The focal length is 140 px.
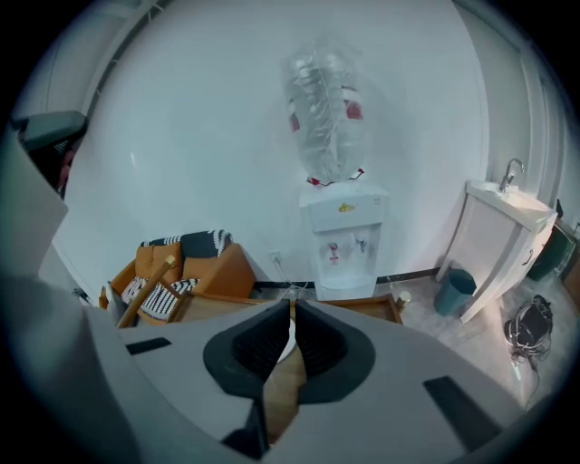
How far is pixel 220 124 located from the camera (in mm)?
550

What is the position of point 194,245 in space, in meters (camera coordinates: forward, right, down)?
(0.947, -0.773, 0.089)

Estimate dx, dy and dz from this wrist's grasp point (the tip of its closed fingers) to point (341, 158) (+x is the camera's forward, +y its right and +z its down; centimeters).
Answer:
(26.0, 15.4, -28.0)

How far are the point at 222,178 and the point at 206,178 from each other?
4.91 inches

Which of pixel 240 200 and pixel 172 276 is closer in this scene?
pixel 240 200

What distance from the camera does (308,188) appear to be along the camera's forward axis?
19.84 inches

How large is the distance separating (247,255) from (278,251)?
0.844 feet

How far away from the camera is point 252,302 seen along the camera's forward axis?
340 mm

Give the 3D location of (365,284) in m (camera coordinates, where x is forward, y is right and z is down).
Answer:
(0.561, 0.335, 0.230)

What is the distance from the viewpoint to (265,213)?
2.598ft

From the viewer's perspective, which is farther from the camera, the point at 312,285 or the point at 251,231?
the point at 312,285

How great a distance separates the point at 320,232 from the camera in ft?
1.540

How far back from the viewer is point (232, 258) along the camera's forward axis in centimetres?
86.2

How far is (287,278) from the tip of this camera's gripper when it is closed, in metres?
0.998

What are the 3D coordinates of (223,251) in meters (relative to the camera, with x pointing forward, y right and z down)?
(0.880, -0.474, 0.122)

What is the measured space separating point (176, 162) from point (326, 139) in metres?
0.957

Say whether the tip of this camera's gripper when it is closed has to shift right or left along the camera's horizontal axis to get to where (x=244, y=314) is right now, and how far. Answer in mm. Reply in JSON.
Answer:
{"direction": "left", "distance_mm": 24}

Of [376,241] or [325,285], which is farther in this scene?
[325,285]

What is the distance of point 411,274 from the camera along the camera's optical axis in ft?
2.720

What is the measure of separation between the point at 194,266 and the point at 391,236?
136.1 centimetres

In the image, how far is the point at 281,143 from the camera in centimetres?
57.5

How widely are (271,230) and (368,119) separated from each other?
78.0 centimetres

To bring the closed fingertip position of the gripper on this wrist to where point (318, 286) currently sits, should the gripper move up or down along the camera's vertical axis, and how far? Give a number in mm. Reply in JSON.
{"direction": "down", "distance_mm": 200}

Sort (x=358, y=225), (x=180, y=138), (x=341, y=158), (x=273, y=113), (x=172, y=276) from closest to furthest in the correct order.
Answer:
(x=341, y=158) → (x=358, y=225) → (x=273, y=113) → (x=180, y=138) → (x=172, y=276)

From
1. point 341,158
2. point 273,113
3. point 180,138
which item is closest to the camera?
point 341,158

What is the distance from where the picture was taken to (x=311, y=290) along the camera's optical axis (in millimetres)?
1044

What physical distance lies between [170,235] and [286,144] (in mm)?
1305
